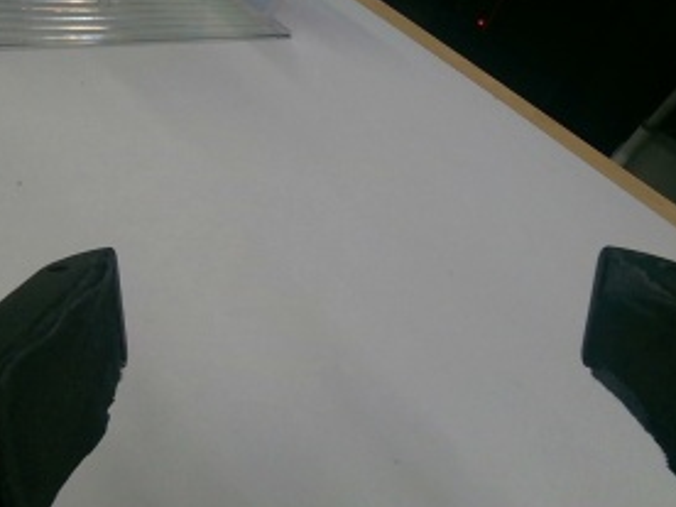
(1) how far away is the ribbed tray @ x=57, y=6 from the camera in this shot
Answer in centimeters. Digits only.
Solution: 29.8
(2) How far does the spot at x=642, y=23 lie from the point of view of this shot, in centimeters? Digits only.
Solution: 143.9
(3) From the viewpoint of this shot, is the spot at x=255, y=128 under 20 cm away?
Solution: Nope
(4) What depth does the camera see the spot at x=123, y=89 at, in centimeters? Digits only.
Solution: 26.7
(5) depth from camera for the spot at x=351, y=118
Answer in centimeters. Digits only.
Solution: 33.2
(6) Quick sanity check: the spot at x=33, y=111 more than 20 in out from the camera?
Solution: Nope
